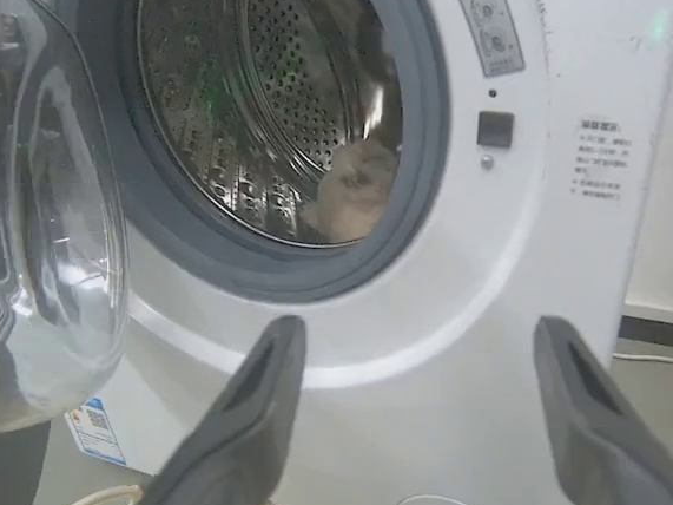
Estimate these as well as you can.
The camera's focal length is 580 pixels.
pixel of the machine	<421, 413>
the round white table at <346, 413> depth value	Round white table not found
